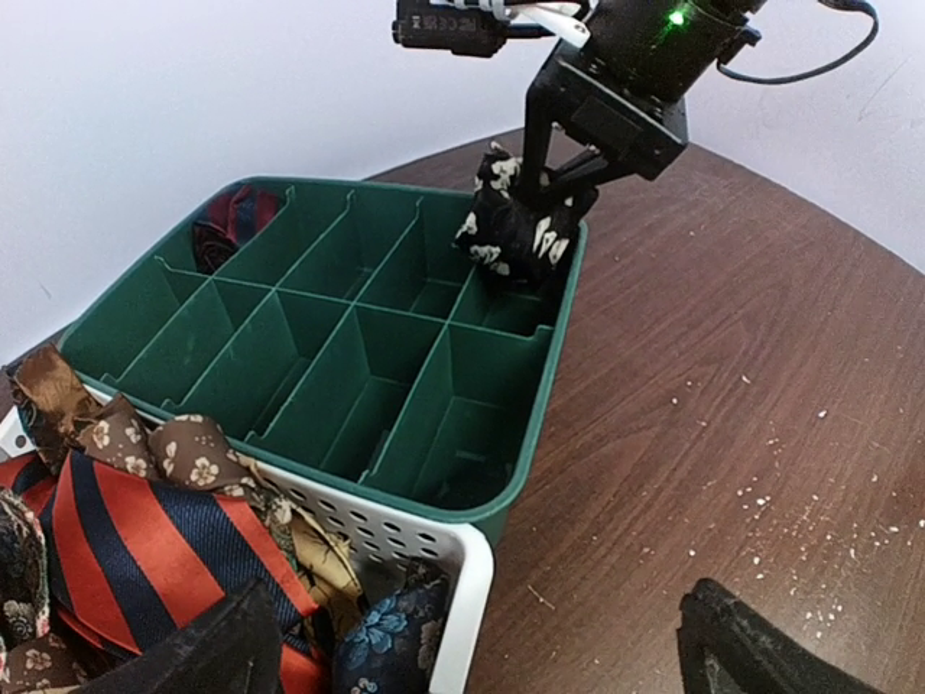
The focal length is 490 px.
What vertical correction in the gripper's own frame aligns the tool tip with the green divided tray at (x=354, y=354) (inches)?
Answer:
1.2 down
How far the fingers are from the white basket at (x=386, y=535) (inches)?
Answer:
4.3
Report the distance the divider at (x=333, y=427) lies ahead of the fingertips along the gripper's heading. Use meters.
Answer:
0.180
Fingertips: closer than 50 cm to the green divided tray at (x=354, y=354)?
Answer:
yes
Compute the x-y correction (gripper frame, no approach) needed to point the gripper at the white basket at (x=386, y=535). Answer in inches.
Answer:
1.5 left, then 2.3 down
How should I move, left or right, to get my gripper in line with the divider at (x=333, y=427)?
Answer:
left
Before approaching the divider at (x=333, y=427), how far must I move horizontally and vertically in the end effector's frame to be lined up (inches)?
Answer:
3.5 left, then 2.7 down
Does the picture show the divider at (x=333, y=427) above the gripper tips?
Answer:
yes
